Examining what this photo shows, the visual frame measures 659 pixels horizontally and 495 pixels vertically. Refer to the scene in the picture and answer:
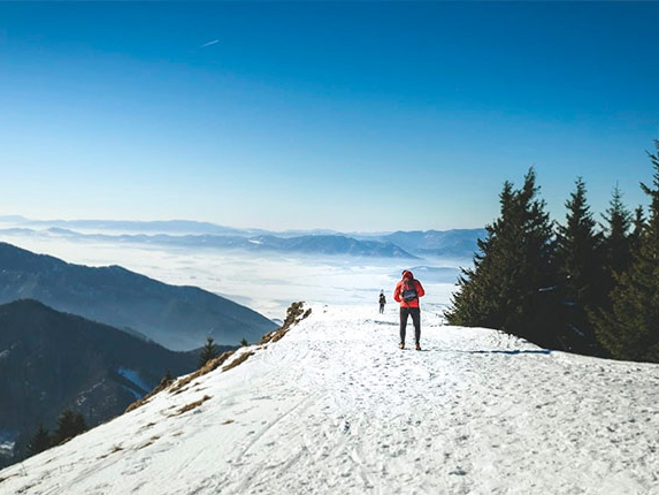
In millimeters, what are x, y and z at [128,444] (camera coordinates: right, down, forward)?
(-5005, 4907, 10596)

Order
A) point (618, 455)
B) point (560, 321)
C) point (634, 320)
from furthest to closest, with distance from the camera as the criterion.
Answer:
point (560, 321) → point (634, 320) → point (618, 455)

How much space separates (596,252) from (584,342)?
260 inches

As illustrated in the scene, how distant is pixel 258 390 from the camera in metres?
13.2

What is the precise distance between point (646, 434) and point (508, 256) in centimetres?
1974

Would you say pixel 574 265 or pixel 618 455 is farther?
pixel 574 265

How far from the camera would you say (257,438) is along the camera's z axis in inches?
354

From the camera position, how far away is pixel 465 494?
6.16 metres

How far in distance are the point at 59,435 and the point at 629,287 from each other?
5917 cm

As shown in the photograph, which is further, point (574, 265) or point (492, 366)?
point (574, 265)

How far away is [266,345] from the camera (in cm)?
2387

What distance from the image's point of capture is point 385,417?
9.32 m

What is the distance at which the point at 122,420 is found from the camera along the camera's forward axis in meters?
15.7

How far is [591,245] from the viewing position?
30.5 m

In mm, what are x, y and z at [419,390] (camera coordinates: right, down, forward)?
(2272, 3646, 11112)

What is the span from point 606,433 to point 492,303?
61.6 ft

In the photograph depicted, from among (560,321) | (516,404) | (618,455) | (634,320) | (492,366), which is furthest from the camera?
(560,321)

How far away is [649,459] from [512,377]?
5223 millimetres

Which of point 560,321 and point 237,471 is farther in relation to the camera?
point 560,321

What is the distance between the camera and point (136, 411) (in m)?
17.4

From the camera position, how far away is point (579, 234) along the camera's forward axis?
1208 inches

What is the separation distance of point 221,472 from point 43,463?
7.65 meters

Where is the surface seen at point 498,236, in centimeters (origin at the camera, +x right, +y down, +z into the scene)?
(1176, -75, 3067)
